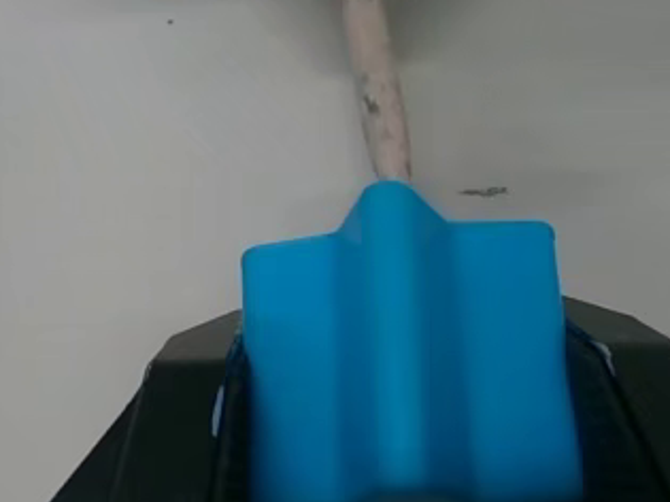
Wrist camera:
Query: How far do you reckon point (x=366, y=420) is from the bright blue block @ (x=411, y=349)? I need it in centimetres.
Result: approximately 0.7 centimeters
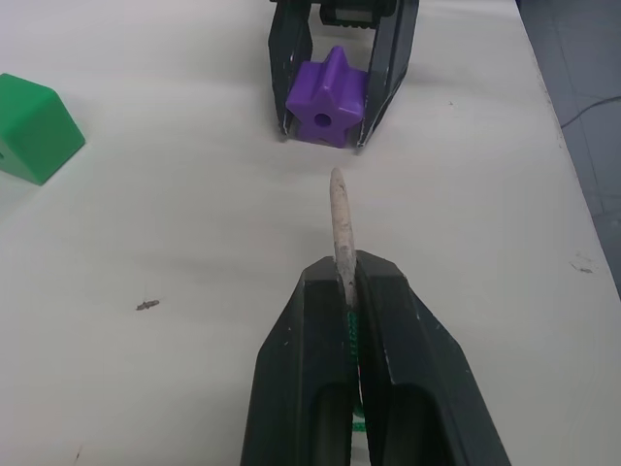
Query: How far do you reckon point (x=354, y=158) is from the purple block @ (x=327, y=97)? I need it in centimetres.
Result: approximately 3.1 centimeters
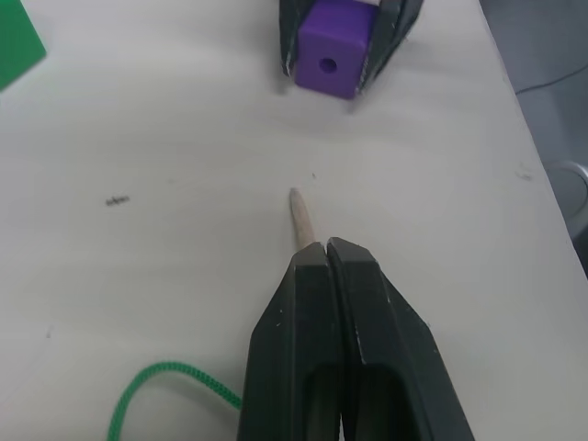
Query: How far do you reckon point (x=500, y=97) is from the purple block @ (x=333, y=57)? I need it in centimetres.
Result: approximately 8.8 centimeters
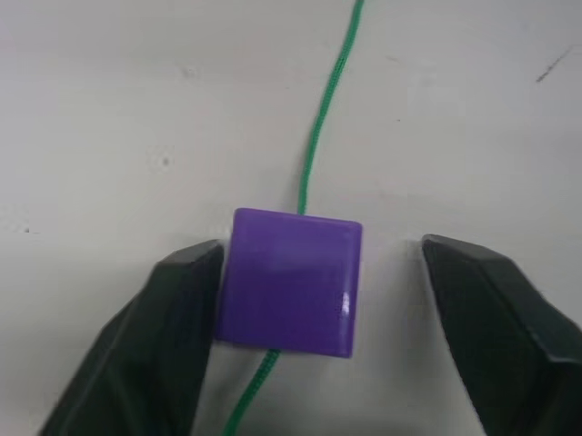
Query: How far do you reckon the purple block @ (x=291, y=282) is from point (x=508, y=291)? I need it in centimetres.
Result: approximately 4.4 centimeters
